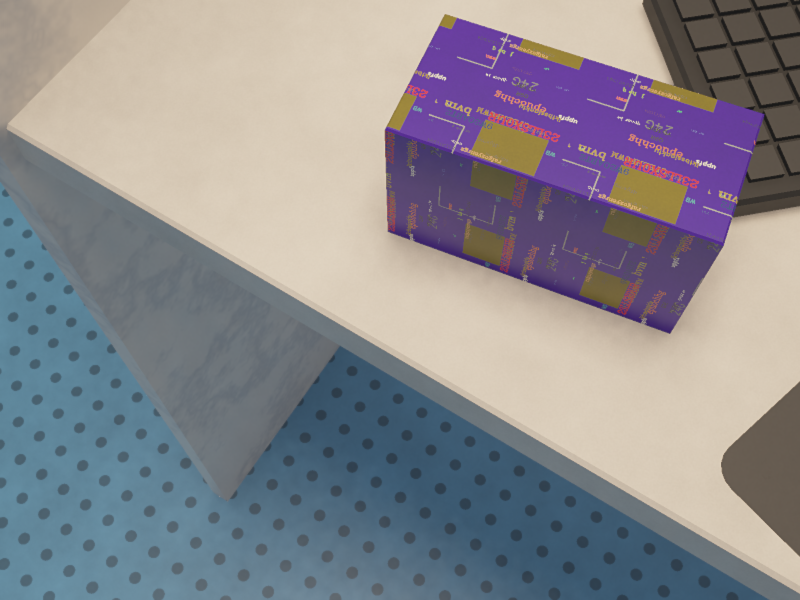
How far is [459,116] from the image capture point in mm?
366

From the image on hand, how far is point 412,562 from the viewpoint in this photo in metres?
1.041

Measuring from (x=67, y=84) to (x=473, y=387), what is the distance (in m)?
0.251

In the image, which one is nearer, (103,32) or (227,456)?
(103,32)

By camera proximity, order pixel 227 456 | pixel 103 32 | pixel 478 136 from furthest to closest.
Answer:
pixel 227 456
pixel 103 32
pixel 478 136

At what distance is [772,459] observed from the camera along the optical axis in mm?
387

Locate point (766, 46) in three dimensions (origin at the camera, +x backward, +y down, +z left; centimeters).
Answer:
(-45.9, -12.1, -17.5)

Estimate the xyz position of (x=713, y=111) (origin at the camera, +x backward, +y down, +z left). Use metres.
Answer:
(-0.367, -0.072, -0.120)

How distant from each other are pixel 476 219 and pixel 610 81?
0.247ft

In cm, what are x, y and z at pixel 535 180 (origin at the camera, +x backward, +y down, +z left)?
(-35.4, -4.4, -5.0)

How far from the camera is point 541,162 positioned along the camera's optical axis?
35.7 centimetres

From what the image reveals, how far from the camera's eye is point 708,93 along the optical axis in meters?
0.450

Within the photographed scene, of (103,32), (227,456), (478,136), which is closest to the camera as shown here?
(478,136)

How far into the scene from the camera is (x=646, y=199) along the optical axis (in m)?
0.350

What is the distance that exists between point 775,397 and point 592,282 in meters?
0.090

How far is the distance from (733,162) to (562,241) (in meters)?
0.070

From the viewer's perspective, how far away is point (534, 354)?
1.338 feet

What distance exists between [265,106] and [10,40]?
0.118 meters

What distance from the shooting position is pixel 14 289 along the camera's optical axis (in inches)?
46.83

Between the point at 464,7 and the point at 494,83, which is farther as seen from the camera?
the point at 464,7

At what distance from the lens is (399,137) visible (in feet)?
1.197

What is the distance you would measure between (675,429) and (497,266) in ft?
0.332

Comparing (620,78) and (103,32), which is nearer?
(620,78)
